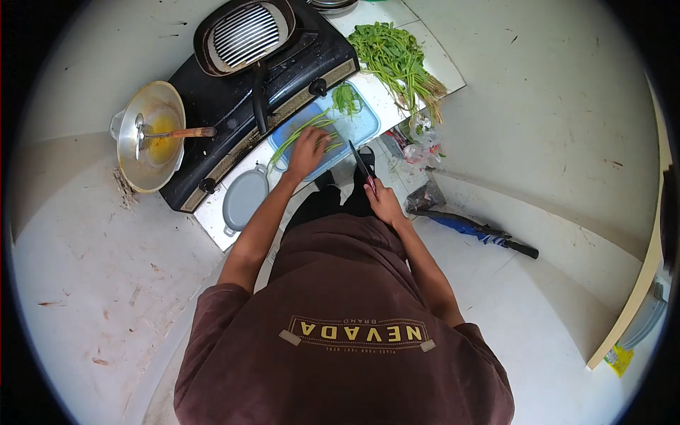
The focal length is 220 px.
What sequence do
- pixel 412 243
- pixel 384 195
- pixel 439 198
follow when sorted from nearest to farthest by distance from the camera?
pixel 412 243
pixel 384 195
pixel 439 198

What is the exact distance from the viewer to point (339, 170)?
146.9 centimetres

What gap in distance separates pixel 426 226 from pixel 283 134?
1176mm

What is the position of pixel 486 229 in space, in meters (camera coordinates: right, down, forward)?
(0.706, 0.046, 0.927)

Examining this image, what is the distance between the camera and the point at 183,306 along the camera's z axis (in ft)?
1.352

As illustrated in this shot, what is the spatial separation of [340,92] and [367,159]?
0.844 m

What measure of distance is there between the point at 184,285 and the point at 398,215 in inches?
24.36

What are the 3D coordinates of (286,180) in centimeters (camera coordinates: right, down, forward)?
(-14.1, -9.8, 50.9)

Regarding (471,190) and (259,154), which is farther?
(471,190)

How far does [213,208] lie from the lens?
659mm

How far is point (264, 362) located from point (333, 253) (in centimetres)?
23.4

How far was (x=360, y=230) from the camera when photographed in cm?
48.8

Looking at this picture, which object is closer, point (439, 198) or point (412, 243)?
point (412, 243)

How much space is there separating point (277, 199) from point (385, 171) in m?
1.157

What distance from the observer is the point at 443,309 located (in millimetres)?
376

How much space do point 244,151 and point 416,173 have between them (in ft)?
4.244

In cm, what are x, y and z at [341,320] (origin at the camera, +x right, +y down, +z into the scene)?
(-0.4, 12.2, 24.8)

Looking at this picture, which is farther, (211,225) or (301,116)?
(211,225)

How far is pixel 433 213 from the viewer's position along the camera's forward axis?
4.396 feet

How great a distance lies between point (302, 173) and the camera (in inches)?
20.38

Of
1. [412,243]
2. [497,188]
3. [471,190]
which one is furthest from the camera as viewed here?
[471,190]

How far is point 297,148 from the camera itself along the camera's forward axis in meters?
0.521

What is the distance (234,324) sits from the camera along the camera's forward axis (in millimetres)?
219
